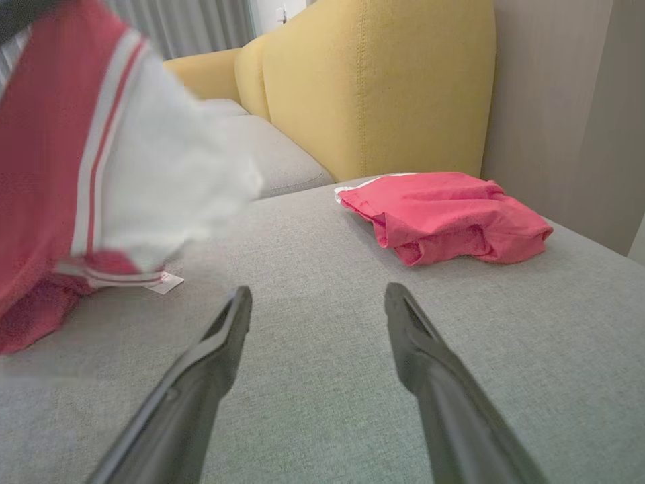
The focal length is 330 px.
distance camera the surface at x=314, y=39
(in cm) 75.4
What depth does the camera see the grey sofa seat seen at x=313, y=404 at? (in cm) 19.8
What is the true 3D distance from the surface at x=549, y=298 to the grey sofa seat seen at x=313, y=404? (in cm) 20.6
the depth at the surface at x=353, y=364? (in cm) 22.1
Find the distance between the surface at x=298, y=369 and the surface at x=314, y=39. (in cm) 75.2
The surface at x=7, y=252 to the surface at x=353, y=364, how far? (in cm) 25.3
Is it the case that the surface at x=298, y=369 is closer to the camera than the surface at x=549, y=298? yes
